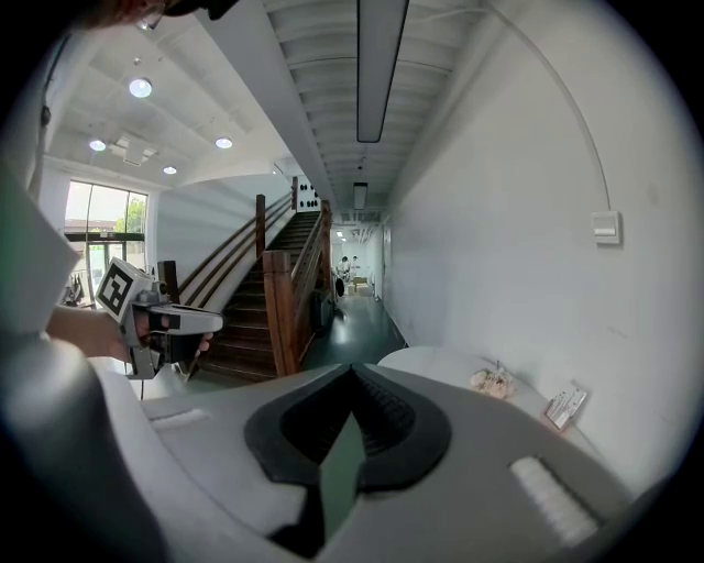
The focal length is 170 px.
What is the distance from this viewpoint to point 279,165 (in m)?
4.870

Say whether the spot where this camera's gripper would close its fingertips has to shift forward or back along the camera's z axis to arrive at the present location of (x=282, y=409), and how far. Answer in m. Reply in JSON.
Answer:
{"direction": "back", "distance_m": 0.054}

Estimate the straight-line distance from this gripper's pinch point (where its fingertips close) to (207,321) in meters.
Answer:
0.198

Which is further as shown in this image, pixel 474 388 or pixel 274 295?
pixel 274 295

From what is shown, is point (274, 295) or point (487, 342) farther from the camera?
point (274, 295)

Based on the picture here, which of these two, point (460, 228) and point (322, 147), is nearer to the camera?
point (460, 228)

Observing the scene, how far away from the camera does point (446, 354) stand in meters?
0.733

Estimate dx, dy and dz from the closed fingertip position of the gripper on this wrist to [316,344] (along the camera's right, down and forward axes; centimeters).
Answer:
(-50.9, 87.5, 222.2)

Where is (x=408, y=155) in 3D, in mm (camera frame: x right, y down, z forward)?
(741, -1634, 1785)

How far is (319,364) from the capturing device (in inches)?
73.24

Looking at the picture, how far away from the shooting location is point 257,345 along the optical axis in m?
1.648

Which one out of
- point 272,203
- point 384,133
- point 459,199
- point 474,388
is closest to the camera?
point 474,388

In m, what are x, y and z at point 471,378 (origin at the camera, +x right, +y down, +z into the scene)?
(0.475, 0.385, 0.518)

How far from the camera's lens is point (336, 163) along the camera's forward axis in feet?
6.755

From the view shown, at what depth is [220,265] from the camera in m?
2.052

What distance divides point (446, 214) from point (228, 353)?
8.600ft

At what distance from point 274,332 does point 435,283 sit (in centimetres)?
137.7

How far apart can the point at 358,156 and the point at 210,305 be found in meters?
2.796

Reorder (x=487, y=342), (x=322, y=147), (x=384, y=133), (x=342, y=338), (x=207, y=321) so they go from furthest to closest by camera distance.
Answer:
(x=342, y=338), (x=322, y=147), (x=384, y=133), (x=487, y=342), (x=207, y=321)

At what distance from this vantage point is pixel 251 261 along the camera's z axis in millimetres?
2804

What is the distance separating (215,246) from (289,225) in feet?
8.235

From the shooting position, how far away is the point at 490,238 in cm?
69.1

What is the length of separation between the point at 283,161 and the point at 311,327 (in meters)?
5.751

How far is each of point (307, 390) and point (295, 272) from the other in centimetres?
154.6

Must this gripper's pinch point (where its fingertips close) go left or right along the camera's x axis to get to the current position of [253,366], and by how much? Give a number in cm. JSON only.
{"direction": "left", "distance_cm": 102.3}

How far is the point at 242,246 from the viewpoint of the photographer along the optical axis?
2577 millimetres

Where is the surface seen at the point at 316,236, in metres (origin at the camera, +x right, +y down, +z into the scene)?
(-0.516, -0.659, 2.369)
